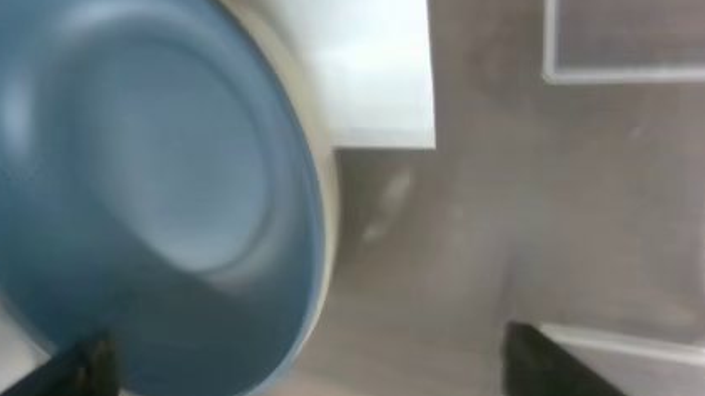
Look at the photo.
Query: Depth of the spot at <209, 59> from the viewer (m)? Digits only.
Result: 0.220
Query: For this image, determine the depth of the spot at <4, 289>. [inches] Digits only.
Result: 10.1
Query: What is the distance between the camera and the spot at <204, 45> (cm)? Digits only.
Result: 21.7
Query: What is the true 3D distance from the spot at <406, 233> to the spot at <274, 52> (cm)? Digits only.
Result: 9.4
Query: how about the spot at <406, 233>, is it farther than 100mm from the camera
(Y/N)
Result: Y
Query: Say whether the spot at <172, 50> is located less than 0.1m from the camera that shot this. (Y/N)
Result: N
